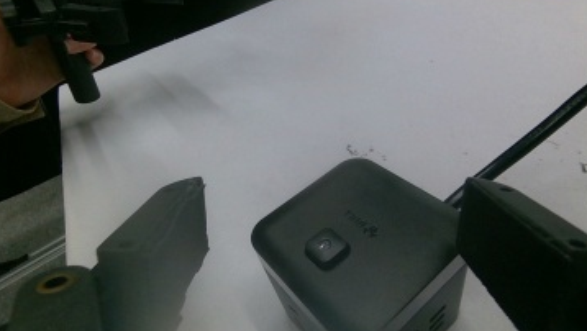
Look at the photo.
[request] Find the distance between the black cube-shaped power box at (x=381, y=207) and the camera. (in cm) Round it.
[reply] Its depth is about 12 cm.
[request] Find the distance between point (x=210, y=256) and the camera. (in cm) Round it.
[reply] Its depth is about 20 cm.
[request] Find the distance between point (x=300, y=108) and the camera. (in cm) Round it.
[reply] Its depth is about 29 cm.
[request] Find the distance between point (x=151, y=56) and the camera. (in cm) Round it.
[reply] Its depth is about 47 cm.
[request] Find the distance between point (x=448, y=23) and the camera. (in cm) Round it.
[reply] Its depth is about 34 cm.
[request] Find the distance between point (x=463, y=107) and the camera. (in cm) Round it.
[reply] Its depth is about 25 cm.
